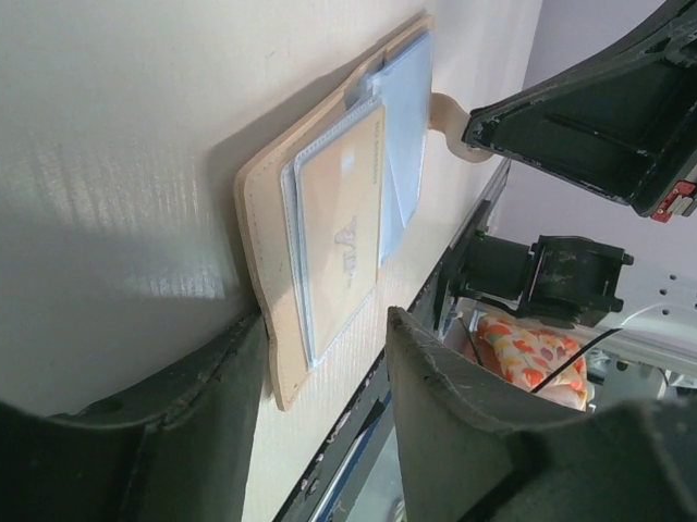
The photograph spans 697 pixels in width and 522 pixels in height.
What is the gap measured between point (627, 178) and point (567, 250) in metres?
0.255

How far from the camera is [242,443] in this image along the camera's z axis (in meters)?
0.112

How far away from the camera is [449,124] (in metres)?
0.243

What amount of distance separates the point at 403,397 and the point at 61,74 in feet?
0.305

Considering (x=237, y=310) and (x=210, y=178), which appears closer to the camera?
(x=210, y=178)

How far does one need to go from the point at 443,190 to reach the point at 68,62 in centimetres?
31.7

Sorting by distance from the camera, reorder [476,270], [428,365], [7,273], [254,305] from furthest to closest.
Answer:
1. [476,270]
2. [254,305]
3. [428,365]
4. [7,273]

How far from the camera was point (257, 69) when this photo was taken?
0.118m

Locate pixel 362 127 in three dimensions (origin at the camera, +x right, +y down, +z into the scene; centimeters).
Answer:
(0.4, -4.5, 16.0)

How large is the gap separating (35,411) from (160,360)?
0.106ft

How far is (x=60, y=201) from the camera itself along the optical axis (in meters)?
0.078

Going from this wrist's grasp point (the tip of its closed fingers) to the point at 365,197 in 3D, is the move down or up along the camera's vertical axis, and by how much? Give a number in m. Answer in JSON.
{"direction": "up", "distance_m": 0.043}

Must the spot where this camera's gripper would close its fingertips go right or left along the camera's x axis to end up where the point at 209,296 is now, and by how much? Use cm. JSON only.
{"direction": "left", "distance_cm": 2.9}

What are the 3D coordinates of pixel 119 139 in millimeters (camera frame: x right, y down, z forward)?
(-43, -23, 86)

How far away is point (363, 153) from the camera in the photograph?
16.6cm

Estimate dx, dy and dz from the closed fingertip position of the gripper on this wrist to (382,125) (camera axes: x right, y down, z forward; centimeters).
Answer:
(2.1, -6.9, 2.7)

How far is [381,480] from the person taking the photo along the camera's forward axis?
1.405 ft

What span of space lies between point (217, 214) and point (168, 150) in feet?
0.082

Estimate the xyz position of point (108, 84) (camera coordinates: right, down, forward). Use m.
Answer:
(-0.043, -0.031, 0.081)

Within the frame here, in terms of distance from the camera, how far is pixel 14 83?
0.218 ft

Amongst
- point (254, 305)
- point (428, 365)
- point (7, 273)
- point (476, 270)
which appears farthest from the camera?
point (476, 270)

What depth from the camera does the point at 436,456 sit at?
79mm

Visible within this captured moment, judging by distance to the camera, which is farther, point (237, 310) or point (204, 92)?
point (237, 310)

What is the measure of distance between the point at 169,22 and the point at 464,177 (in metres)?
0.370

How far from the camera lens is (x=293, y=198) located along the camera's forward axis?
5.32 inches

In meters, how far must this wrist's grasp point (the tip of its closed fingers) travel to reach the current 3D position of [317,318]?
0.027

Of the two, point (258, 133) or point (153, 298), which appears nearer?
point (153, 298)
